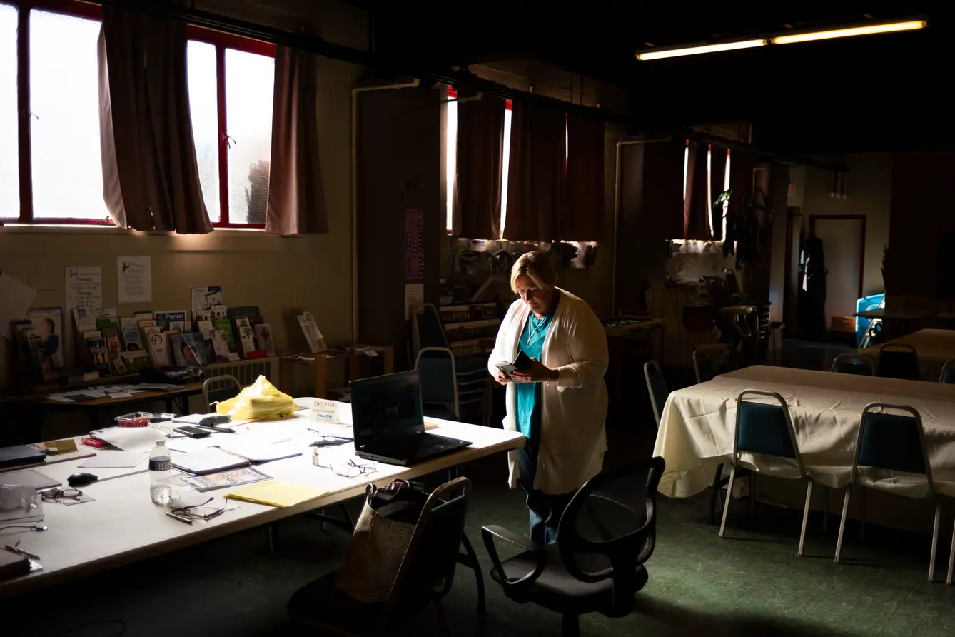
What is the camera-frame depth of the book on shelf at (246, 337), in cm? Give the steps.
Opposite edges: (240, 317), (250, 357)
Actual size across the line of sight ≈ 30.0 cm
Size in pixels = √((250 − 240)² + (357 − 317)²) = 41 px
Focal length ≈ 800 px
Distance from the camera = focal length × actual size ÷ size in pixels = 800 × 30.0 ÷ 41 = 585.4 cm
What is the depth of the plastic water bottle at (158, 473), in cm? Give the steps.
Opposite edges: (159, 440), (161, 506)
Actual size across the line of sight ≈ 23.7 cm
Size in pixels = √((161 − 159)² + (506 − 440)²) = 66 px
Distance from the camera = focal length × actual size ÷ size in pixels = 800 × 23.7 ÷ 66 = 287.3 cm
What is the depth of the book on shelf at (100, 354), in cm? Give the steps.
Opposite edges: (95, 337), (102, 376)
Actual size across the line of sight ≈ 23.9 cm
Size in pixels = √((102 − 95)² + (376 − 337)²) = 40 px
Distance from the camera = focal length × actual size ÷ size in pixels = 800 × 23.9 ÷ 40 = 478.0 cm
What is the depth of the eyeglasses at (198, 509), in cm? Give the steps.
Opposite edges: (169, 515), (226, 502)
Actual size across the line of sight ≈ 18.5 cm
Size in pixels = √((226 − 169)² + (515 − 502)²) = 58 px
Distance from the camera = focal length × actual size ÷ size in pixels = 800 × 18.5 ÷ 58 = 255.2 cm
